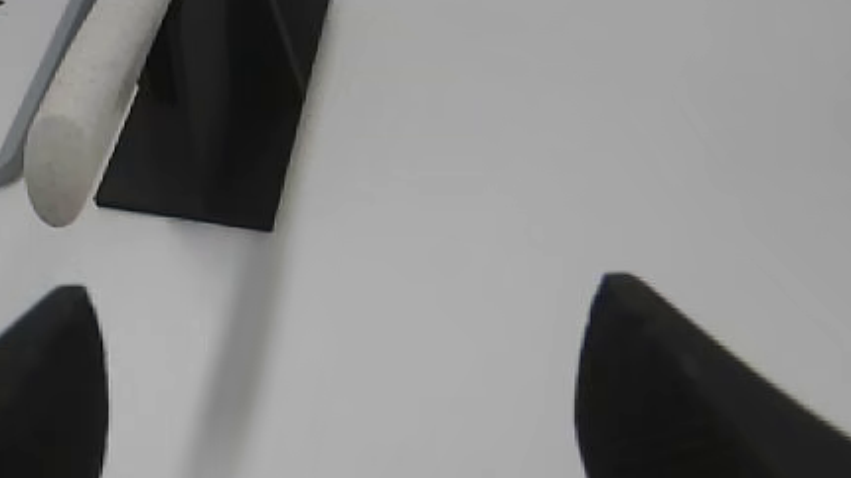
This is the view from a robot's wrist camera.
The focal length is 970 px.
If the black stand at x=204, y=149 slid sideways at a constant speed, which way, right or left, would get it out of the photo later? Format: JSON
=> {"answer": "right"}
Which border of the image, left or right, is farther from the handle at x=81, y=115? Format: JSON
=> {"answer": "right"}
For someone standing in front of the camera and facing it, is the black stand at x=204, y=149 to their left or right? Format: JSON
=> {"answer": "right"}
